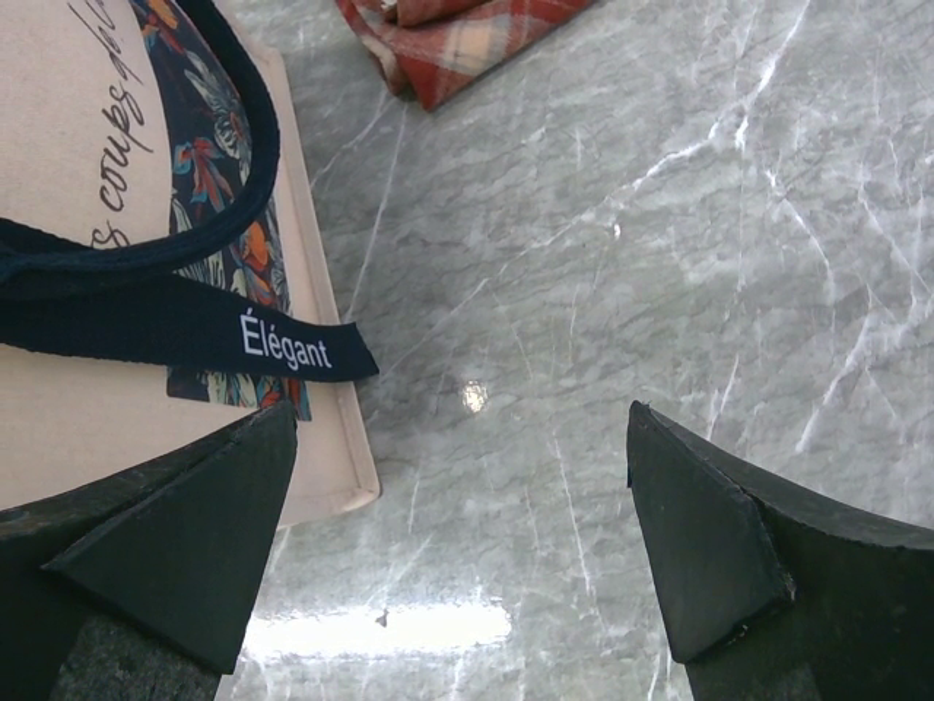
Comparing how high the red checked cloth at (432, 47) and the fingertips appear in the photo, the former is higher.
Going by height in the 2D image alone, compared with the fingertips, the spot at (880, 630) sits lower.
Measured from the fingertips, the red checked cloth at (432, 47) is 30.8 centimetres away.
